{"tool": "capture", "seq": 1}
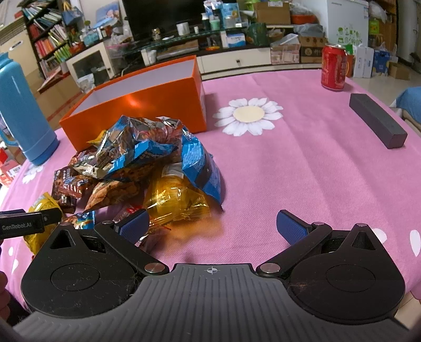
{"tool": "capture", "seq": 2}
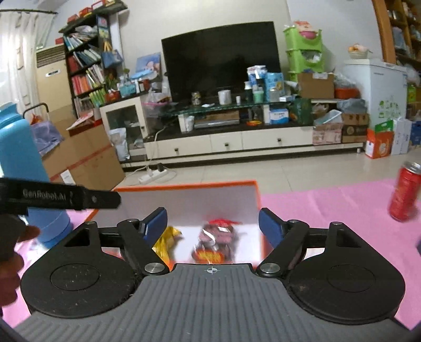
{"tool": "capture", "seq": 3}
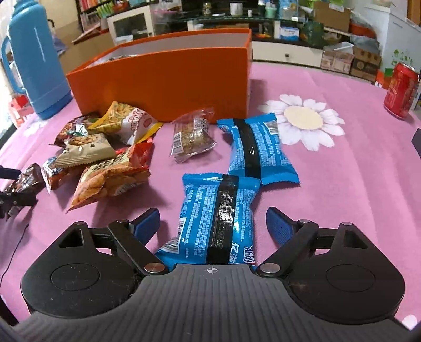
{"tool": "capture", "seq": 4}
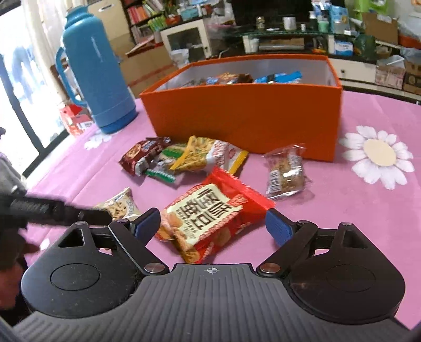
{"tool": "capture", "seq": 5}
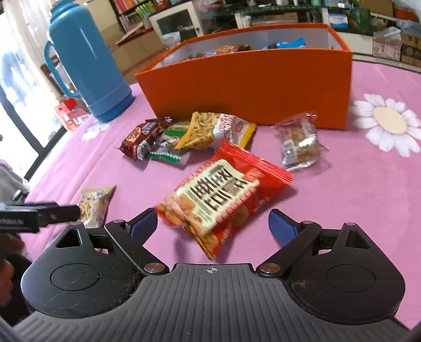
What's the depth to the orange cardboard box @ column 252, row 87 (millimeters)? 214 millimeters from the camera.
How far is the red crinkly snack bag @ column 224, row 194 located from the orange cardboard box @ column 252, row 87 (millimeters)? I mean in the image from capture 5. ~131 millimeters
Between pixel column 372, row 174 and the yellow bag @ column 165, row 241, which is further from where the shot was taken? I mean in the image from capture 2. It would be pixel column 372, row 174.
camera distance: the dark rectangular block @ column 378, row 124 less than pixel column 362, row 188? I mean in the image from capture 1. no
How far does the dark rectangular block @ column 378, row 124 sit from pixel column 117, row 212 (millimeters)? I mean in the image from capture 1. Approximately 453 millimeters.
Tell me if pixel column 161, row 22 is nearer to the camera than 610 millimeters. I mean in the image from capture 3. no
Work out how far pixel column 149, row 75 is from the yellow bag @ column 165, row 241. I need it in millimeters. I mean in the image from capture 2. About 1892 millimeters, straight-line.
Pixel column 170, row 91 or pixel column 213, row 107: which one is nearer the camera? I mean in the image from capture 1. The closer one is pixel column 170, row 91.
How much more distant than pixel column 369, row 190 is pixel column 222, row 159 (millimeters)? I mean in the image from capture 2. About 1267 millimeters.
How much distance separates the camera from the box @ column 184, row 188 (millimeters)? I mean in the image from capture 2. Somewhere near 351 millimeters.
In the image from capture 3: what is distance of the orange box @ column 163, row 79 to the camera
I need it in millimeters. The depth is 220 millimeters.
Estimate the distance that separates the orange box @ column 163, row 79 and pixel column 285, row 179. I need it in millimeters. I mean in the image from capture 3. Close to 182 millimeters.
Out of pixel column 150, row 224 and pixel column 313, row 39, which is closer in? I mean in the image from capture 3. It's pixel column 150, row 224.
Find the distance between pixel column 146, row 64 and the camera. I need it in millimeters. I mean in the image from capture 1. I'd say 1456 millimeters.
